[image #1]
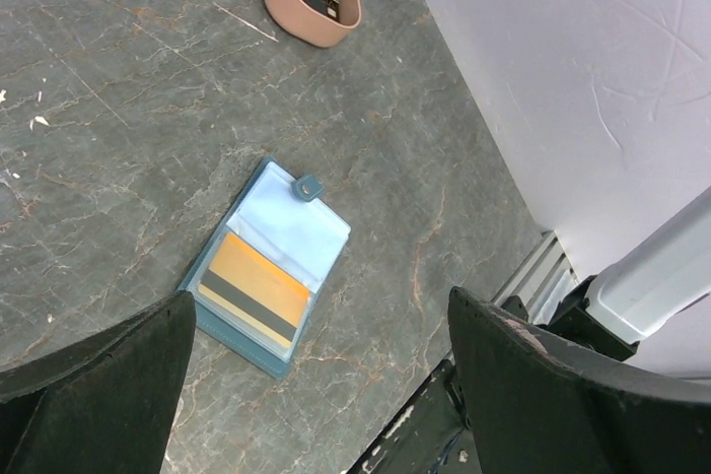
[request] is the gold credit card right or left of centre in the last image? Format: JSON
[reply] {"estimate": "left"}
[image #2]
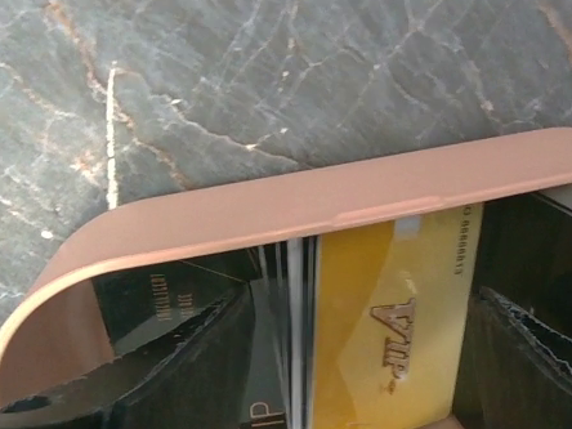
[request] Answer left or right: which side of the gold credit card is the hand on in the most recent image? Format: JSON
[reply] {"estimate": "left"}
